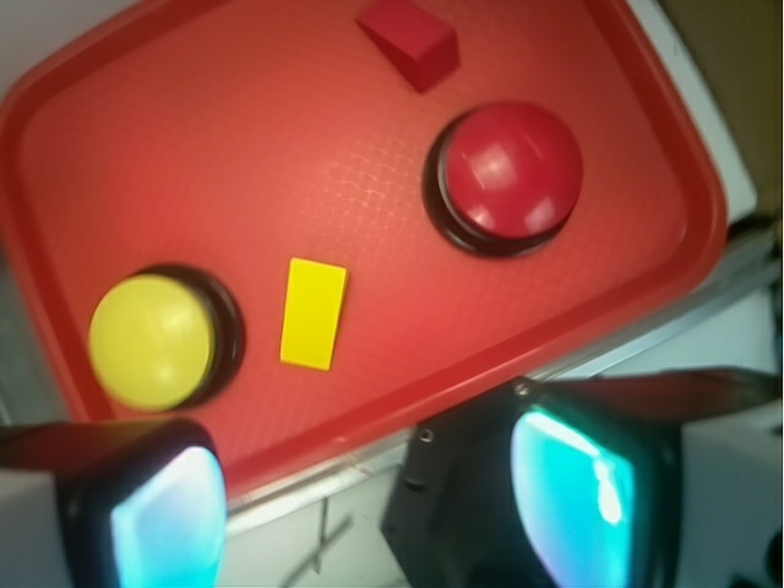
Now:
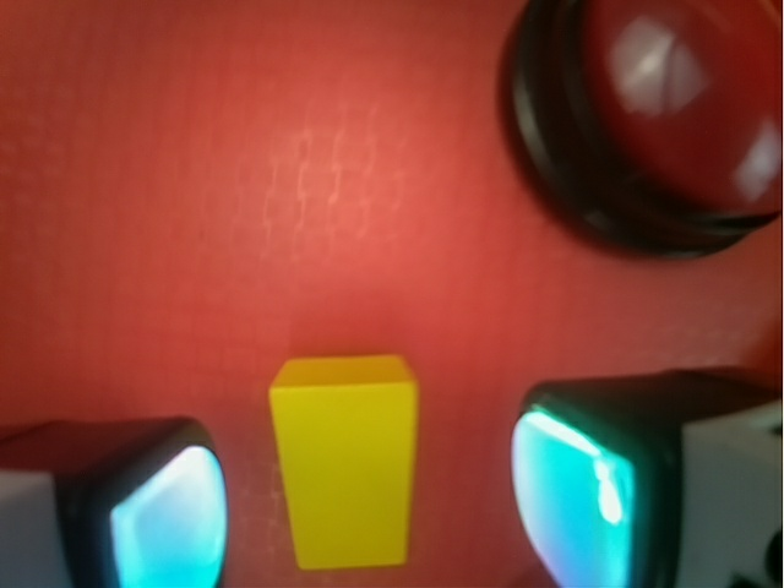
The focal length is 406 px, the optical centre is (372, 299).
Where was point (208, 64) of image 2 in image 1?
[299, 123]
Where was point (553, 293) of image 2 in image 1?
[426, 260]
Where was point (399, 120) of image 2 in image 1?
[375, 168]
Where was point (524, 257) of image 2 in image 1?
[416, 241]
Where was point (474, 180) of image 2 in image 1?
[402, 202]
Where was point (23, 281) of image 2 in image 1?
[190, 196]
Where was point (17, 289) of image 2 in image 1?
[186, 199]
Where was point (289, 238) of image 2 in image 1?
[315, 207]
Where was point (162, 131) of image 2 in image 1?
[271, 148]
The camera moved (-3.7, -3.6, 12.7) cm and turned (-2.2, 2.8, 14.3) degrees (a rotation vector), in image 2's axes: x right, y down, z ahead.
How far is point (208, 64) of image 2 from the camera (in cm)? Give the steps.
In image 1: (299, 123)
Lens distortion: too large to triangulate
Depth ≈ 10.4 cm
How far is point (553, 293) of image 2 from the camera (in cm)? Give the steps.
In image 1: (426, 260)
Lens distortion: small
Without the rotation = (426, 260) rotated by (2.2, -2.8, -14.3) degrees = (393, 235)
Parallax in x = 393 − 553 = -160 px
Pixels from centre = 393 − 372 = 21 px
Depth = (focal length × move right − pixels from centre × move ahead) ÷ parallax = (406 × (-3.7) − 21 × 12.7) ÷ (-160) = (-1502.2 − 266.7) ÷ (-160) = -1768.9 ÷ (-160) = 11.1 cm
